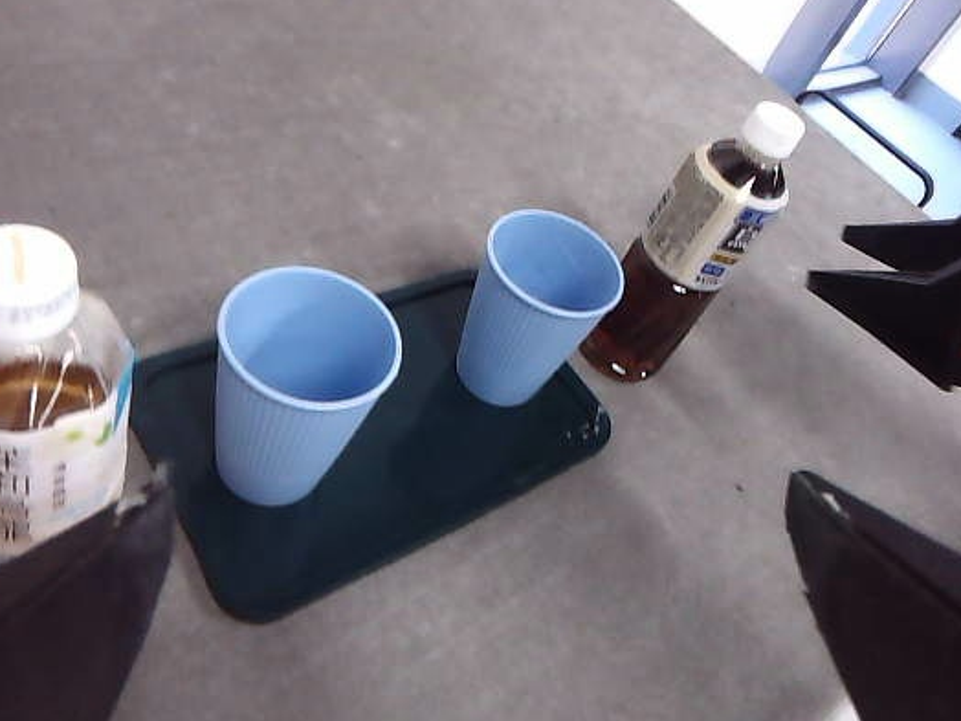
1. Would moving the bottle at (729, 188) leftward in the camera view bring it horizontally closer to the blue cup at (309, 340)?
yes
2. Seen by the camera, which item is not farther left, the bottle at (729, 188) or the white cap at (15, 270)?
the bottle
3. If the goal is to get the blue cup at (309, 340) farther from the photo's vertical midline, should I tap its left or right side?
right
